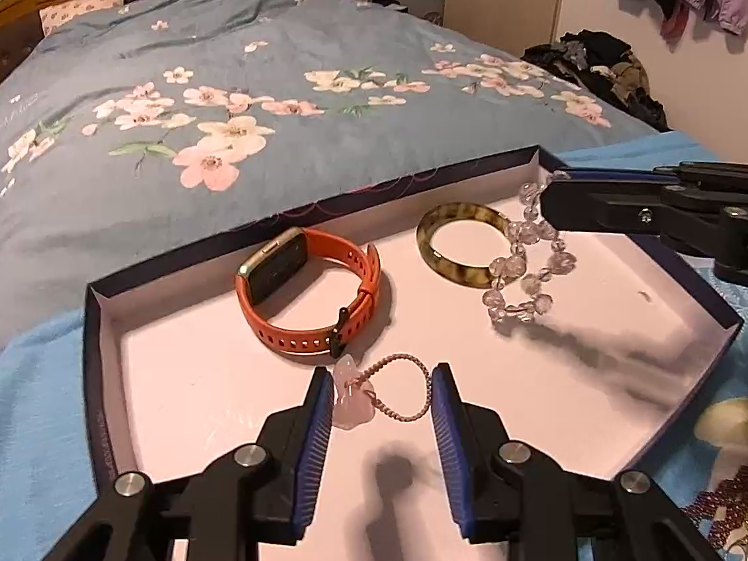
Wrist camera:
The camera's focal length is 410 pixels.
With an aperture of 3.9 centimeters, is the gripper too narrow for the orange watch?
Yes

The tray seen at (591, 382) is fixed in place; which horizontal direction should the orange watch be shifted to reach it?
right

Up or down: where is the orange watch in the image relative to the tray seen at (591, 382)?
up

